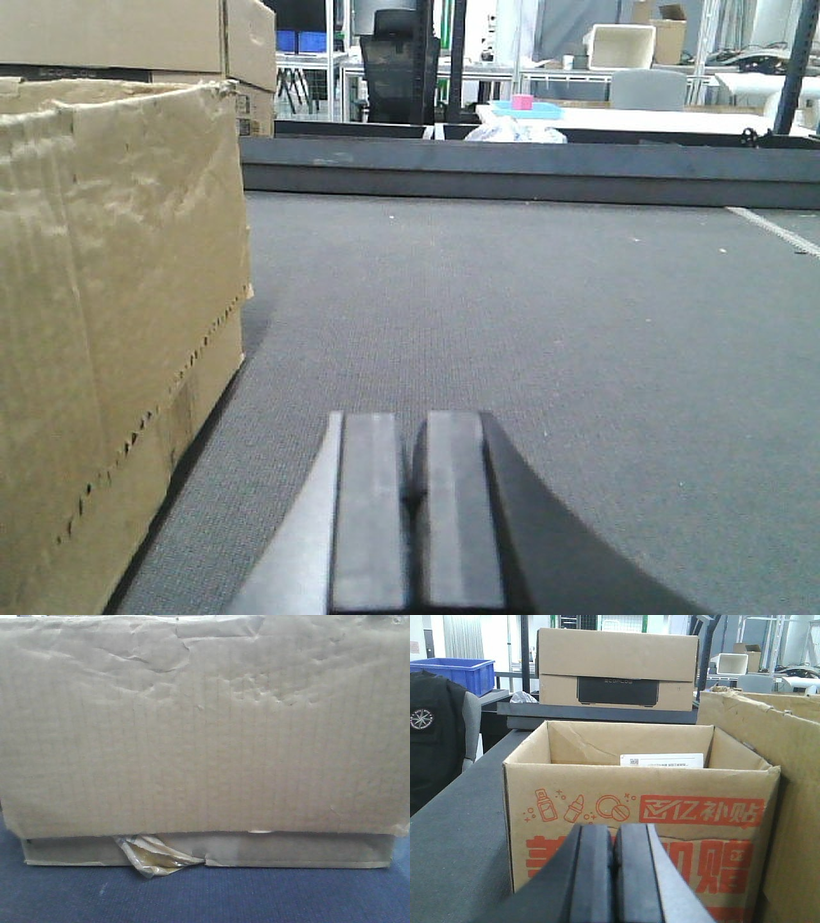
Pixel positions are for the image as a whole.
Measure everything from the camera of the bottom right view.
**Could you tell me the width of the black label located at [617, 692]?**
About 0.08 meters

**Which of the blue bin located at [460, 672] or the black label located at [617, 692] is the shorter distance from the camera?**
The black label

**How long is the black label located at [617, 692] in actual size?**
About 0.26 meters

**In three-dimensional space, how far apart are the blue bin located at [460, 672] and the black label located at [617, 692]?**
About 0.91 meters

